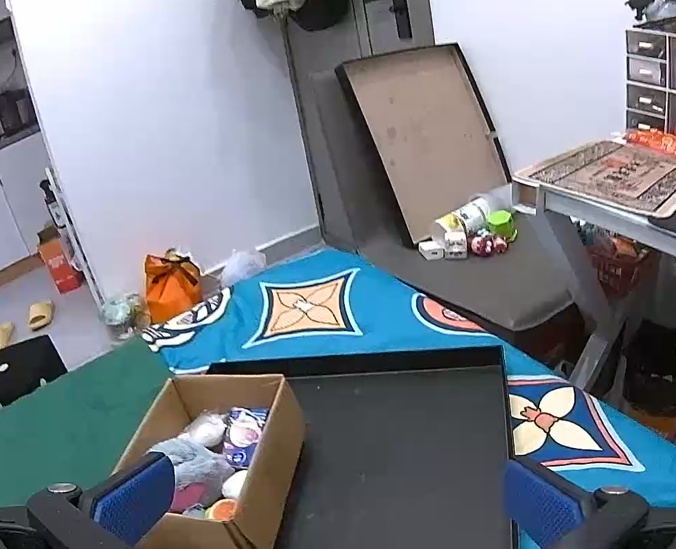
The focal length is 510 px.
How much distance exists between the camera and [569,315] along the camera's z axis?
78.4 cm

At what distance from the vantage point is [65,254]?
204.6 cm

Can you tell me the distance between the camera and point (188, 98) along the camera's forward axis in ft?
5.253

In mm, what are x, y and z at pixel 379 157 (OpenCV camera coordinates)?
(80, -228, 977)

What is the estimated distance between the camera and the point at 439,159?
3.489 ft

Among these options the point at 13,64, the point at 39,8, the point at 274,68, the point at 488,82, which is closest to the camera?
the point at 488,82

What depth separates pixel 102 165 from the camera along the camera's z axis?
5.016ft

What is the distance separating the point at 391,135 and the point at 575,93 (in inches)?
15.17

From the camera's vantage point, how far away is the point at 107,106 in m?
1.465

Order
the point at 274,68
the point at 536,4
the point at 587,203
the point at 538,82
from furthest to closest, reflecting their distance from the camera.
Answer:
the point at 274,68
the point at 538,82
the point at 536,4
the point at 587,203

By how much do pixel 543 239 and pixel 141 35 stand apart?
1400 millimetres

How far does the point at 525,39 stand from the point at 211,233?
4.126ft

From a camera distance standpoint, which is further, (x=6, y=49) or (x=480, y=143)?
(x=6, y=49)

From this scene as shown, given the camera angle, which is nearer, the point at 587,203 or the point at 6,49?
the point at 587,203

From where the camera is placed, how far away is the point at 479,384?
1.932 ft

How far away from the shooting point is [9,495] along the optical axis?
1.804ft

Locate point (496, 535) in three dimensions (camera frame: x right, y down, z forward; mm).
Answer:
(148, 238, 414)

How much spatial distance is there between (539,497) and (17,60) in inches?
128.71

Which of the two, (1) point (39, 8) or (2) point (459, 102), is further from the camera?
(1) point (39, 8)

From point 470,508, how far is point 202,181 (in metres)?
1.524

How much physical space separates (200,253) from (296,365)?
1.245m

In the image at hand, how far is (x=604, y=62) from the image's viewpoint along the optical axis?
80.2 cm

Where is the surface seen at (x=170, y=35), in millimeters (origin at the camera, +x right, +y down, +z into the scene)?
(-537, -793, 1484)
